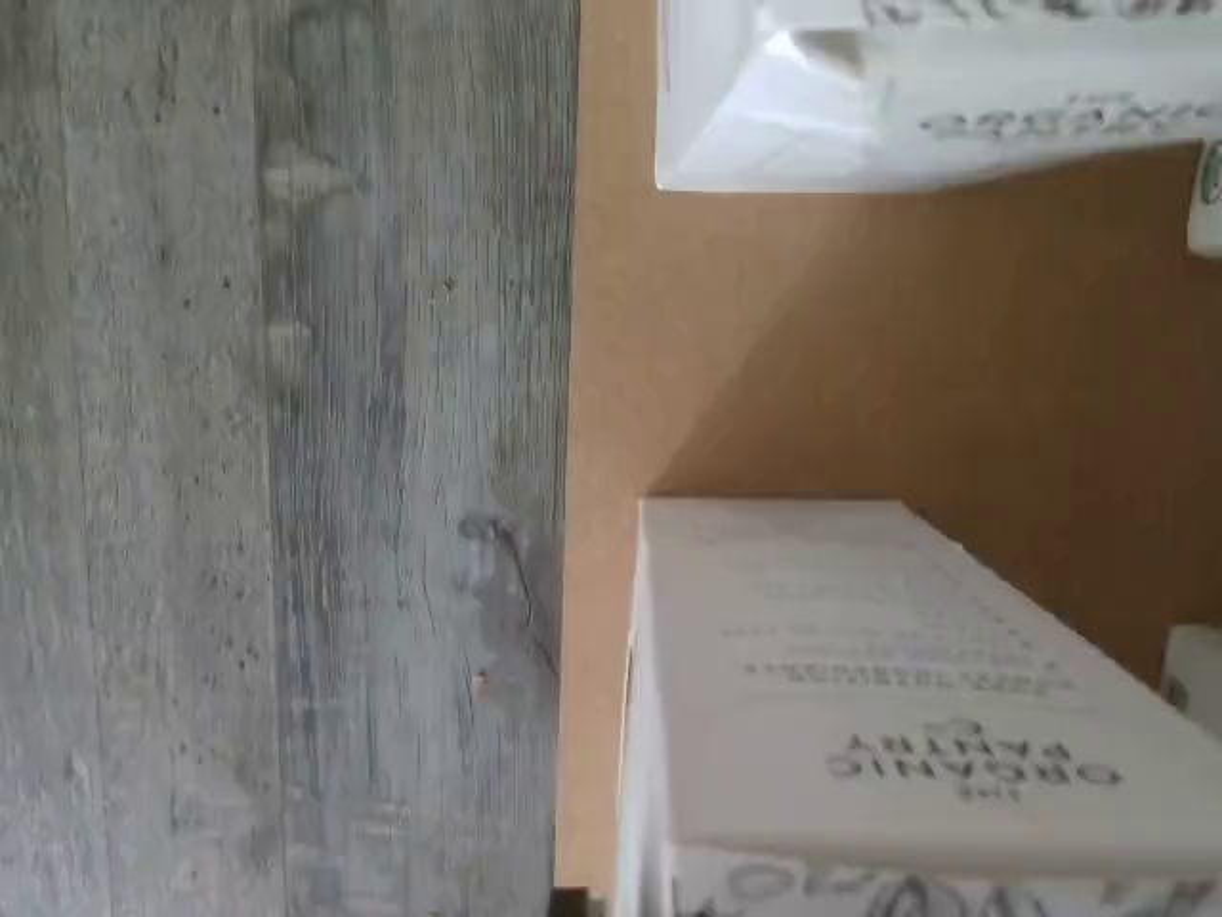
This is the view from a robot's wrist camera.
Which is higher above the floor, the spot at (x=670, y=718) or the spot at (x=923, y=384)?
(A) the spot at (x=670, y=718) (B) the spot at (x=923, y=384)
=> (A) the spot at (x=670, y=718)
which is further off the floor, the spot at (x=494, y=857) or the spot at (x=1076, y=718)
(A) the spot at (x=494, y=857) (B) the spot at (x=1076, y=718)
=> (B) the spot at (x=1076, y=718)
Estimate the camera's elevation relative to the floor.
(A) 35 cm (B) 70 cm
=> (A) 35 cm
